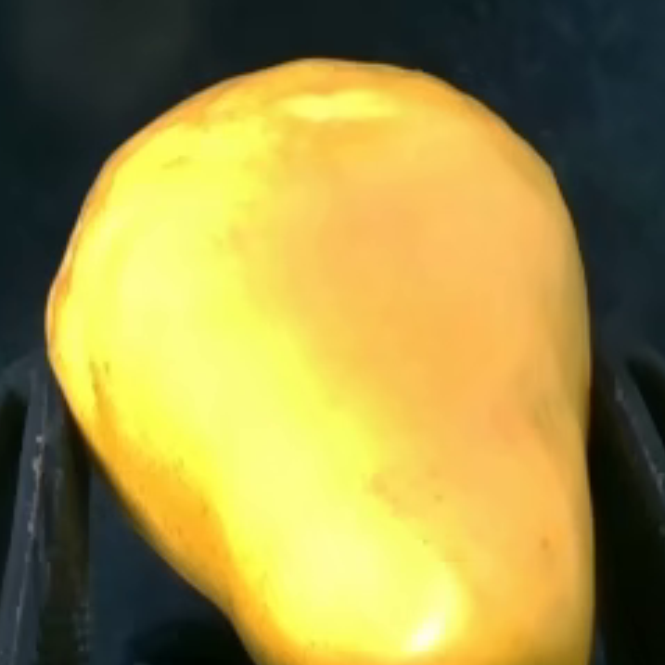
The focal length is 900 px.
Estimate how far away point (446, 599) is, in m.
0.08
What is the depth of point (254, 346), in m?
0.09
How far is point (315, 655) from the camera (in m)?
0.08
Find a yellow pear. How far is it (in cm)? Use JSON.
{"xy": [335, 410], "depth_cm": 8.4}
